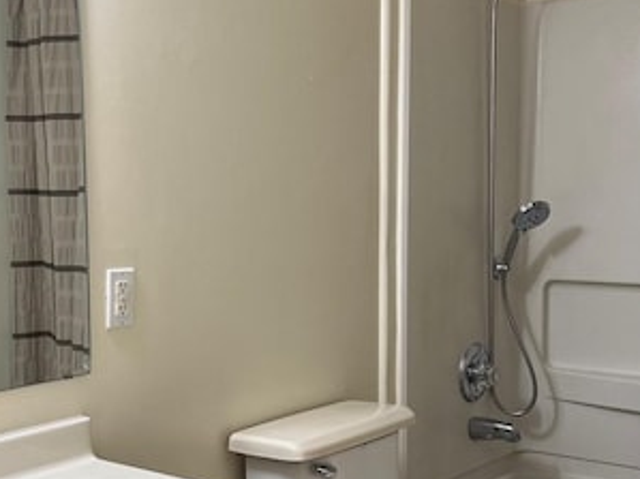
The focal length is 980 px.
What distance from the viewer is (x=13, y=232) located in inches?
64.9

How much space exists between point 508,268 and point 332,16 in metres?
1.10

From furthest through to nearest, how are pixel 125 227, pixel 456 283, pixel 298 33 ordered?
pixel 456 283 → pixel 298 33 → pixel 125 227

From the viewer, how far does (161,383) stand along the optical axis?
1935 mm

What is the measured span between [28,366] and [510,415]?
187cm

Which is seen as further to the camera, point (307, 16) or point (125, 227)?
point (307, 16)

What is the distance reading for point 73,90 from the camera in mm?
1732

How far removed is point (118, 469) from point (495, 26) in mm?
1951

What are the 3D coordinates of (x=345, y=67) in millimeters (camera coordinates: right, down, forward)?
(61, -426, 2468)

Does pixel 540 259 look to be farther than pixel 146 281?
Yes

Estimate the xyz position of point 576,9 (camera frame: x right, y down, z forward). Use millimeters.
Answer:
(797, -718, 3192)

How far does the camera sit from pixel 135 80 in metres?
1.86

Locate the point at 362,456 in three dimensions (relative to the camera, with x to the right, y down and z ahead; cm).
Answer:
(9, 48, 219)

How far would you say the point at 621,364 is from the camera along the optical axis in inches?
123

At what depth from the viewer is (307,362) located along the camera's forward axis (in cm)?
235

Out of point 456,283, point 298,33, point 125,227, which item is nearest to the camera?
point 125,227

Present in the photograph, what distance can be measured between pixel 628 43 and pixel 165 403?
1927 millimetres

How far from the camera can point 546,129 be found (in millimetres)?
3256

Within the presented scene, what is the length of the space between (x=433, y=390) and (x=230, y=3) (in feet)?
4.20

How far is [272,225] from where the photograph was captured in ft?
7.30

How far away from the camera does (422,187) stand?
274cm

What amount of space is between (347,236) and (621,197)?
106 centimetres

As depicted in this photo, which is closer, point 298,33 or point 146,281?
point 146,281
